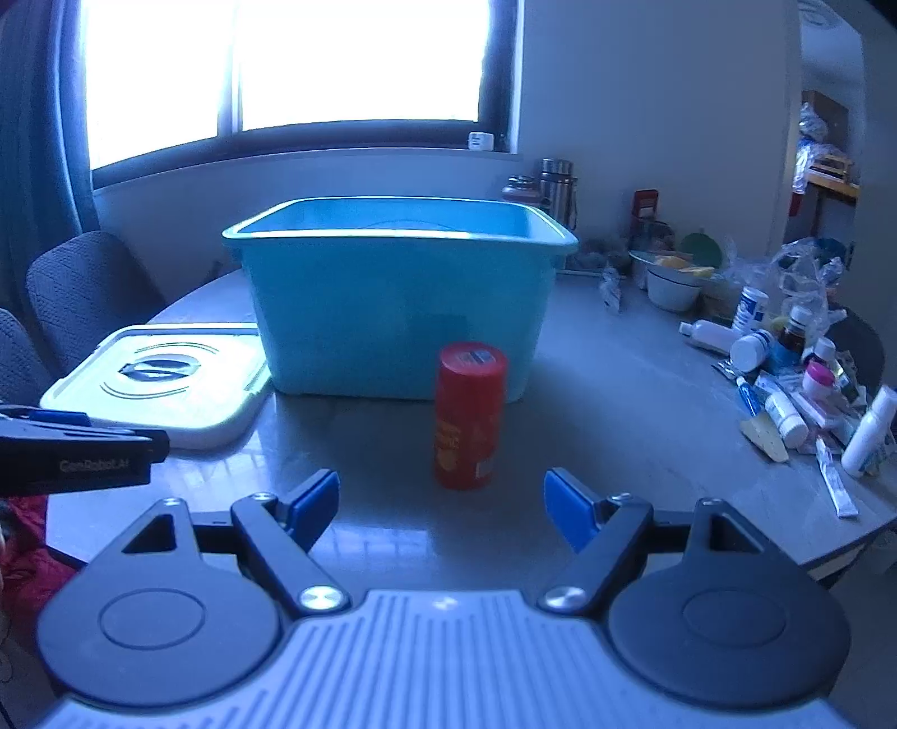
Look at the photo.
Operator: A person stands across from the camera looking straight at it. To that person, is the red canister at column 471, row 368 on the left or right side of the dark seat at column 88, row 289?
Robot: left
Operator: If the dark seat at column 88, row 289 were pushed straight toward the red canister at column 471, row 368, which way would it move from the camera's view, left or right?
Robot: right
